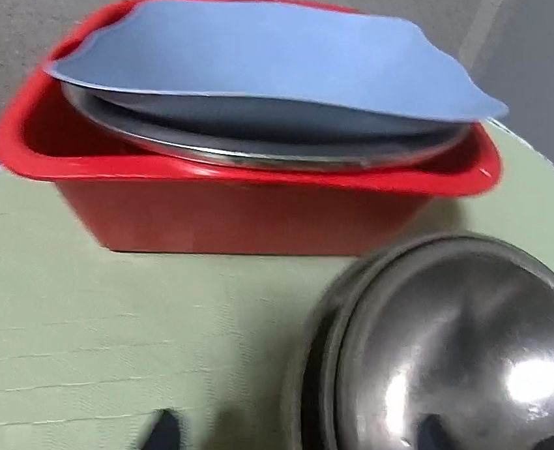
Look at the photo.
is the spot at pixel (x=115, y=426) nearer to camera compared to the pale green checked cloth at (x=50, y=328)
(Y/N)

Y

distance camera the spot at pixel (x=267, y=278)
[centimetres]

About 18.4 centimetres

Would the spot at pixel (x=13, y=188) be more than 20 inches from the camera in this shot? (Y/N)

N

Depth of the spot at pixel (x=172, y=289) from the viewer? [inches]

About 6.8 inches

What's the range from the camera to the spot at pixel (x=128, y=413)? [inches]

About 5.2 inches

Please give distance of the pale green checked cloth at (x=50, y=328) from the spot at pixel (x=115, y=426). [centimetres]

About 5.4 centimetres

